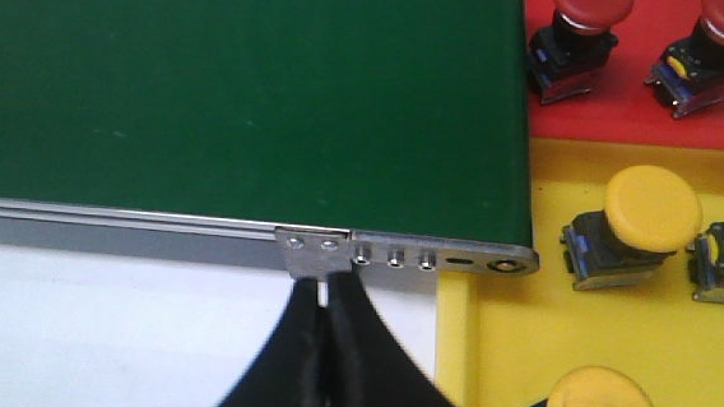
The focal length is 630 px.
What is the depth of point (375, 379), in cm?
7.8
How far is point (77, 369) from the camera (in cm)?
32.4
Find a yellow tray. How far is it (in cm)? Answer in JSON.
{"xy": [513, 333], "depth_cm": 31.5}
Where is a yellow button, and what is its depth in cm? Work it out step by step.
Position in the image: (651, 206)
Edge pixels: (653, 166), (653, 251)
Size in the image = 251 − 166 = 85 px
True size ≈ 3.7 cm
Depth = focal length × true size ÷ size in the image = 630 × 3.7 ÷ 85 = 27.4 cm
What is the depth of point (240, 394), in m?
0.076
